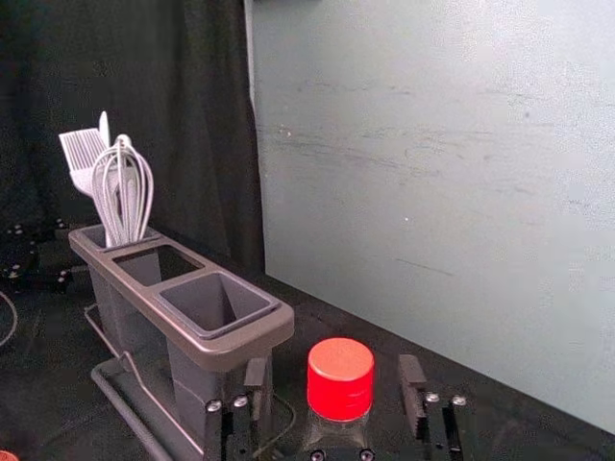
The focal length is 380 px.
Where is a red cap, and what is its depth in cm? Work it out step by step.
Location: (341, 379)
Edges: (340, 337), (340, 423)
Apparent span = 423 - 337 = 86 px
Physical span ≈ 3.6 cm
Depth = focal length × physical span / apparent span = 380 × 3.6 / 86 = 15.9 cm
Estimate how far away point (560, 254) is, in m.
0.594
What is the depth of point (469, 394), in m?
0.375
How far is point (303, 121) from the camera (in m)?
0.871
